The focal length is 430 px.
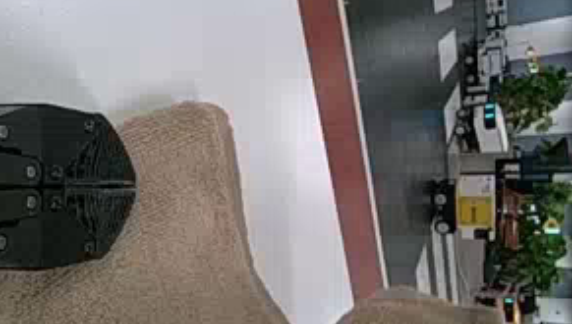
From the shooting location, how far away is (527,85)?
8282 millimetres

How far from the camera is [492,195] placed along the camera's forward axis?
484.4 cm

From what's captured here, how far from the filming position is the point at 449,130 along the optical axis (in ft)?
21.796

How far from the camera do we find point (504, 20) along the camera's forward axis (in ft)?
42.023

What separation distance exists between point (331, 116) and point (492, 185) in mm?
3126

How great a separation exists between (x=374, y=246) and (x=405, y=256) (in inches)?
37.39

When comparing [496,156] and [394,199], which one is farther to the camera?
[496,156]

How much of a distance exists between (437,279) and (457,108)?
323.8 cm

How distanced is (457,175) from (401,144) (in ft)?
8.674

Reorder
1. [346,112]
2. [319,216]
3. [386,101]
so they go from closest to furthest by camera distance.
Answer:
[319,216], [346,112], [386,101]

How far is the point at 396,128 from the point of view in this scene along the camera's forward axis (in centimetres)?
402.3

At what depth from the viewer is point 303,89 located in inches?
14.89

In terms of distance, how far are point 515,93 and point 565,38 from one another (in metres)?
5.689

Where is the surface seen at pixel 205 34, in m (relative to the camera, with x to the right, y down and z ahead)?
(-0.050, -0.078, 0.266)

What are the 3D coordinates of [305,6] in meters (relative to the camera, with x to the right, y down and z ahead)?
(0.108, -0.861, 2.420)

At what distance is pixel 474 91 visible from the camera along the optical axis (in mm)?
8475

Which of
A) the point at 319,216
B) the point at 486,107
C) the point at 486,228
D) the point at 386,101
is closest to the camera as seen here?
the point at 319,216

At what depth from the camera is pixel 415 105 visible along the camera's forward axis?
4.791m

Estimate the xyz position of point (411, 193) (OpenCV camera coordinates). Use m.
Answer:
(1.309, 0.333, 4.465)

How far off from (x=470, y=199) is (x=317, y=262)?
5028 millimetres

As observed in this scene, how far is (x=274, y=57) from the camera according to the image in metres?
0.335

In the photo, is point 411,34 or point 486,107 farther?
point 486,107

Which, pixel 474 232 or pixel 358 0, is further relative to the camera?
pixel 474 232
